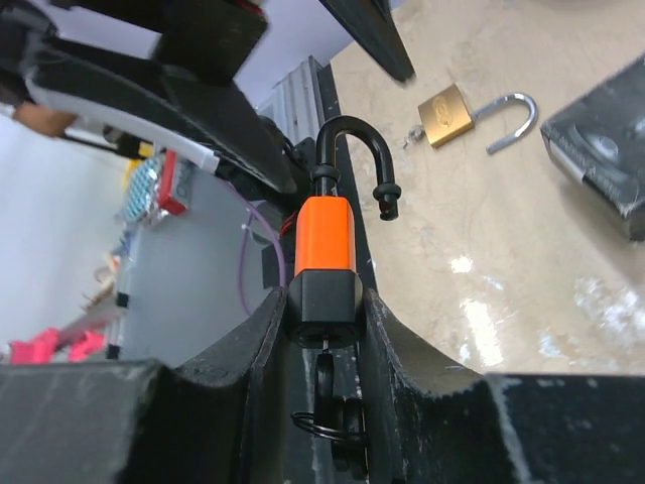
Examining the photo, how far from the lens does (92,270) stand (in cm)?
220.7

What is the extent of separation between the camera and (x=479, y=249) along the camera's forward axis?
38.0 cm

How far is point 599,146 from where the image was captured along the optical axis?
0.270 meters

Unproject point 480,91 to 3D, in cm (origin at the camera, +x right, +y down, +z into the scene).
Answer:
(17.1, -17.9, 44.9)

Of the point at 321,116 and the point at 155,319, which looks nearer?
the point at 321,116

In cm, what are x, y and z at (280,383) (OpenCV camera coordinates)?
(-1.2, 3.3, 9.7)

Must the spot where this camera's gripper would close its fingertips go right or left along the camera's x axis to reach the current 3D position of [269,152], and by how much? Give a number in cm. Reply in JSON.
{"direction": "left", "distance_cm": 3.0}

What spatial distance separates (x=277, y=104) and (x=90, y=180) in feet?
6.986

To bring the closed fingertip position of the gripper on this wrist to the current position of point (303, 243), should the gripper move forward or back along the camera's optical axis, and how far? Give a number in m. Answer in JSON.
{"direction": "back", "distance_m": 0.029}

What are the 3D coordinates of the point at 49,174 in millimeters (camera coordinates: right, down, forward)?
(-1561, -407, 2179)

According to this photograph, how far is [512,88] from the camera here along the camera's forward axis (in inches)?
16.69

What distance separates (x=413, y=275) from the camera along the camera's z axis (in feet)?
1.360

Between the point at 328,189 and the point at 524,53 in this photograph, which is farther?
the point at 524,53

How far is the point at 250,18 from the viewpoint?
195 mm

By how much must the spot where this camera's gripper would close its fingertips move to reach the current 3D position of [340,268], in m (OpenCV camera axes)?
(0.004, -0.012, -0.034)

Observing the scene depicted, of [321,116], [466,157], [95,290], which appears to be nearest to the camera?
[466,157]

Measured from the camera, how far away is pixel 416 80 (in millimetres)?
521

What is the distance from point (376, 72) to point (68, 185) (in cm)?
228.9

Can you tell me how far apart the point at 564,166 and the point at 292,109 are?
1.589 ft

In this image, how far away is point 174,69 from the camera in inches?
7.51

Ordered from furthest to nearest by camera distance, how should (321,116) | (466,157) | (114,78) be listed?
(321,116)
(466,157)
(114,78)

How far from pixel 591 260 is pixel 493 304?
0.084 m

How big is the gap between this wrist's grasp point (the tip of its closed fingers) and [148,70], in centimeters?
12.9

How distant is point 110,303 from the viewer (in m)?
0.782

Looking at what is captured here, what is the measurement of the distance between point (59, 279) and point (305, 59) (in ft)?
6.535

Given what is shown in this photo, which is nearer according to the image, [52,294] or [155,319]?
[155,319]

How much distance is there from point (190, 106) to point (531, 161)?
32.6cm
